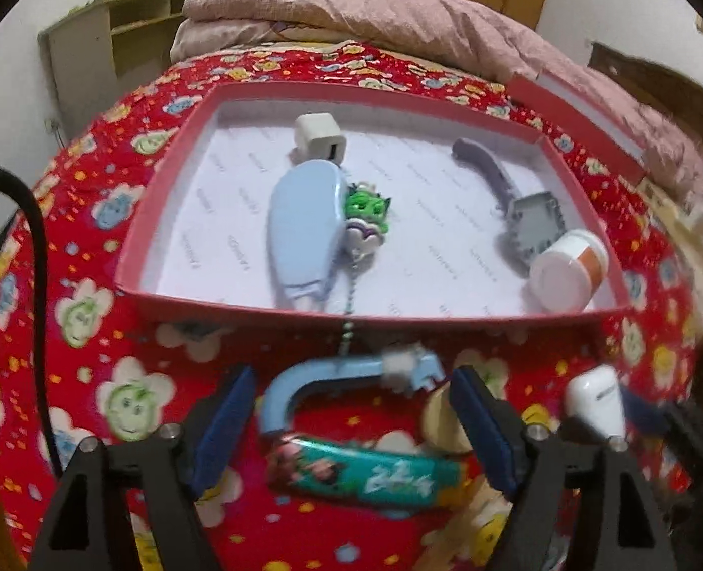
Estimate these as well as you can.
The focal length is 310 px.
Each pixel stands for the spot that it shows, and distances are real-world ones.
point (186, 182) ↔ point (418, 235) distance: 141 mm
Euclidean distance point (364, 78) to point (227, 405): 326 mm
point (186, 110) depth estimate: 218 mm
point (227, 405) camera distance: 85 mm
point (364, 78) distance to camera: 276 mm
